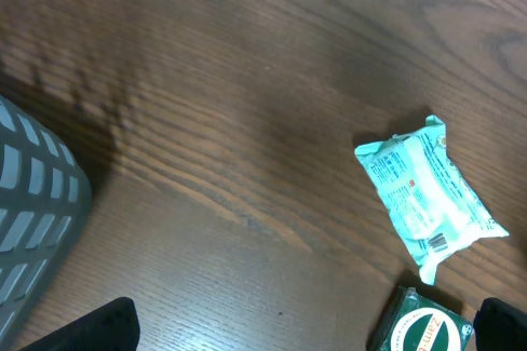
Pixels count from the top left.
To reach the grey basket near 22,179, which way would the dark green Zam-Buk tin near 417,343 need to slide across the image, right or left?
Answer:
Left.
Against the grey basket near 22,179, is the printed barcode positioned right or left in this shot?
Answer:
Right.
If the gripper's fingertips can travel only 40 centimeters, is the pale green wipes packet out of reach? True or false?
Answer:
False.
As seen in the frame, should the dark green Zam-Buk tin near 417,343 be carried up or down to reach the printed barcode?
Answer:
Up.
Tell me: is the grey basket near 22,179 closer to or farther from the camera than the pale green wipes packet?
Answer:
Closer.
With respect to the grey basket near 22,179, where is the printed barcode in depth from the camera: farther or closer?
Answer:
Farther.
The grey basket near 22,179 is the goal; which way does the dark green Zam-Buk tin near 417,343 move relative to the camera: farther or closer?
Answer:
Closer.
